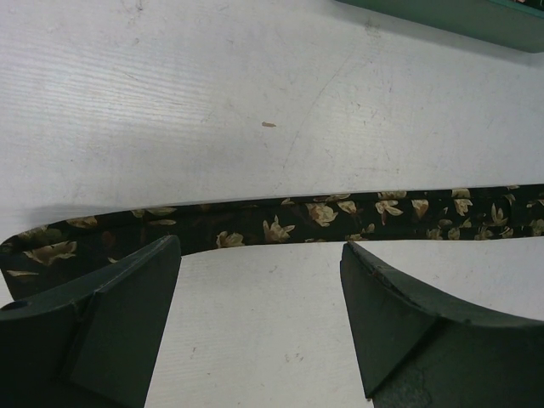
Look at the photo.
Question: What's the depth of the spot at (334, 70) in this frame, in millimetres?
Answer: ~292 millimetres.

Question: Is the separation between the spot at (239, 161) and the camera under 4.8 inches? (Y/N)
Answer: N.

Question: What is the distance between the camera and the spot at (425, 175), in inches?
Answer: ~13.9 inches.

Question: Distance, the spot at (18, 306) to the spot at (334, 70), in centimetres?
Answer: ~28.3 centimetres.

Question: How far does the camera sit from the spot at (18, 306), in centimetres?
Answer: ~7.4 centimetres.

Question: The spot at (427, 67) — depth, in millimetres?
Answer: ~326 millimetres.

